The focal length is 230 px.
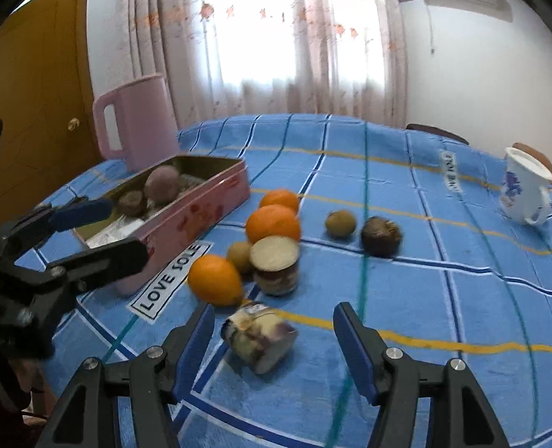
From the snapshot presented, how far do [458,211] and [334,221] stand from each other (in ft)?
0.619

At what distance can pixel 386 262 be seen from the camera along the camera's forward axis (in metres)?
0.180

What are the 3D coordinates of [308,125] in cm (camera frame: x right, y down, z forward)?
(6.4, -19.5, 42.8)

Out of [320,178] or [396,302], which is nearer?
[396,302]

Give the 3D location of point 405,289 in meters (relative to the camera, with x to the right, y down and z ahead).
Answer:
(0.099, 0.048, 0.153)

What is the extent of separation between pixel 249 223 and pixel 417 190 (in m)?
0.243

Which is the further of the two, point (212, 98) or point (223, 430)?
point (212, 98)

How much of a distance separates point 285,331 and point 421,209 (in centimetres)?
23.0

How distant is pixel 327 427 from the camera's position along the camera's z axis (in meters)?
0.083

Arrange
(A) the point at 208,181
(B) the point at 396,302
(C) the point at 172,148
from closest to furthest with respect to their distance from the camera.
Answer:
(B) the point at 396,302 → (A) the point at 208,181 → (C) the point at 172,148

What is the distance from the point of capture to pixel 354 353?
8.1 cm

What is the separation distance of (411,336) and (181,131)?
65.6 centimetres

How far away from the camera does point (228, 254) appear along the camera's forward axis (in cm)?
17.5

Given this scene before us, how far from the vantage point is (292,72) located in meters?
1.257

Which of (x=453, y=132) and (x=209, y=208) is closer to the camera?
(x=209, y=208)

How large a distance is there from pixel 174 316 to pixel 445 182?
0.412m

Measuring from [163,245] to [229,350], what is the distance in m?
0.114

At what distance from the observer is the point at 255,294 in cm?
16.5

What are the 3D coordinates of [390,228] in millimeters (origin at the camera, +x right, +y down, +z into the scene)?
(98, 3, 184)

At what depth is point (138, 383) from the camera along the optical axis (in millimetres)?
50

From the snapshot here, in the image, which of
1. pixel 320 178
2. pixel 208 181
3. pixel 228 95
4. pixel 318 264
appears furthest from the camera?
pixel 228 95

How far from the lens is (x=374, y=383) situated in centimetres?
6.0

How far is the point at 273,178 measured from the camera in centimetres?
33.0
